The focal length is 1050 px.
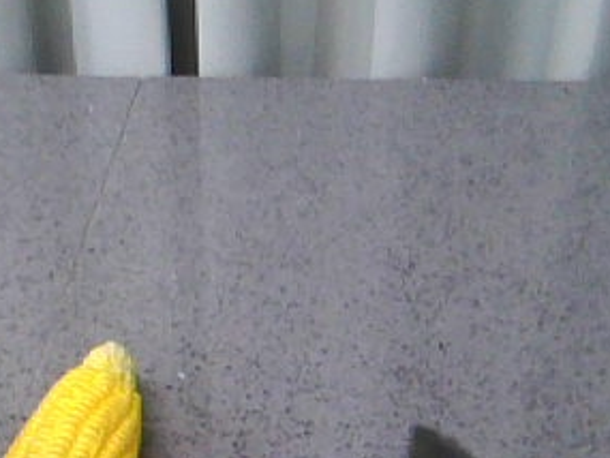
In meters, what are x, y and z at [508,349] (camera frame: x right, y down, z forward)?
(0.087, 0.053, 0.472)

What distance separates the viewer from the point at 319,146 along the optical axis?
622mm

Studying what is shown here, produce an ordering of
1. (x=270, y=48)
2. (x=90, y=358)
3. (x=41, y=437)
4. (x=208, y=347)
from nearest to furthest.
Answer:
(x=41, y=437), (x=90, y=358), (x=208, y=347), (x=270, y=48)

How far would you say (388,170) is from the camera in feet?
1.969

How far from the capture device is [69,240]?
531 mm

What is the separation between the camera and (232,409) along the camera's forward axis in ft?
1.416

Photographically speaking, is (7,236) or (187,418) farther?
(7,236)

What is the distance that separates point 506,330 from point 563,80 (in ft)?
0.924

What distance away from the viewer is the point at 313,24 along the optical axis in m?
0.711

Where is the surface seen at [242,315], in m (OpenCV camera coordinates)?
(-0.028, 0.040, 0.485)

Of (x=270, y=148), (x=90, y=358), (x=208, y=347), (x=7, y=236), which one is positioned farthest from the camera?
(x=270, y=148)

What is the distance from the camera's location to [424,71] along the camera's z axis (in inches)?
28.04

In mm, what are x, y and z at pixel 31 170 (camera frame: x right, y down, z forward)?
(-156, -34, 591)

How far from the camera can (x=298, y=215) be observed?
55.9 centimetres

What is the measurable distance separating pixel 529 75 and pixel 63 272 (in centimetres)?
36.1

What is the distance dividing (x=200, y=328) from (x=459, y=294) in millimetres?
123

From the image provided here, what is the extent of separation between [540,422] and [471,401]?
0.027m

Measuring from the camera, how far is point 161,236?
1.765 feet

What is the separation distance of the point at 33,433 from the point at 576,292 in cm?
26.9

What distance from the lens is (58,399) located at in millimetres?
373

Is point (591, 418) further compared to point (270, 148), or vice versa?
point (270, 148)

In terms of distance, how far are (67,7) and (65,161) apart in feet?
0.528

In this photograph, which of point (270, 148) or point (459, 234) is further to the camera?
point (270, 148)
